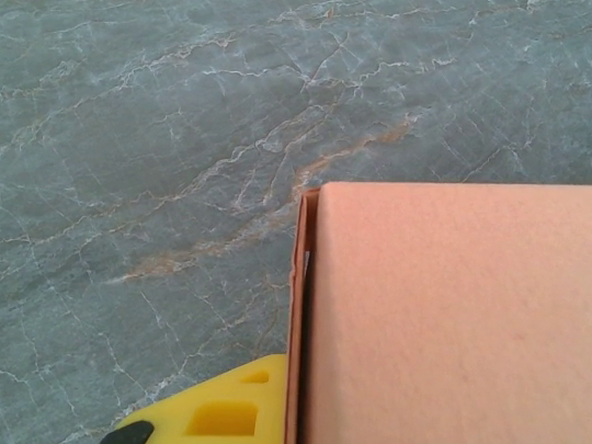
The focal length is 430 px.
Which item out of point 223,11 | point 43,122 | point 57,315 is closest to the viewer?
point 57,315

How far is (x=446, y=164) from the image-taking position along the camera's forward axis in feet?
0.769

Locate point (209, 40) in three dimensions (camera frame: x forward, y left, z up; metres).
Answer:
(0.241, 0.048, 0.103)

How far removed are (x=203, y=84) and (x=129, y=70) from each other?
3.9cm

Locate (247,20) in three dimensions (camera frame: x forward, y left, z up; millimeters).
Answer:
(250, 28, 118)

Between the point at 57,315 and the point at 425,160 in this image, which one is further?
the point at 425,160

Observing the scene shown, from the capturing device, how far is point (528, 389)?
0.152 ft

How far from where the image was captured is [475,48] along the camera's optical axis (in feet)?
0.879

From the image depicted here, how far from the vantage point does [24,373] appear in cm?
17.2

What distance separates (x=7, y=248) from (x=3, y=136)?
5.7 centimetres

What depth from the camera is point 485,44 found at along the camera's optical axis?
27.0 centimetres

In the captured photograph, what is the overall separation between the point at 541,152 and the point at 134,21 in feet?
0.798

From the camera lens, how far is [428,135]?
240 millimetres

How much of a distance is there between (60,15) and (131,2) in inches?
1.50

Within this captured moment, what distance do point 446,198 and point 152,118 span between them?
192mm

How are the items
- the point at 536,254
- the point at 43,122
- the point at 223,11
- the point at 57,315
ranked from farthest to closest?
1. the point at 223,11
2. the point at 43,122
3. the point at 57,315
4. the point at 536,254

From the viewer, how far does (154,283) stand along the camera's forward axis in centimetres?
19.1

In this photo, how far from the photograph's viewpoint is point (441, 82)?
0.254 m

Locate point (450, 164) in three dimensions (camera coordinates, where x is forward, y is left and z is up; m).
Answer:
(0.235, -0.084, 0.031)

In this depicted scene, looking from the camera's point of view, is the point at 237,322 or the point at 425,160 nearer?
the point at 237,322

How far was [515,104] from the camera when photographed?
0.257 metres

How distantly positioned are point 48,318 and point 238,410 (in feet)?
0.472

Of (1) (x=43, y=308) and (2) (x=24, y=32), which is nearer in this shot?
(1) (x=43, y=308)
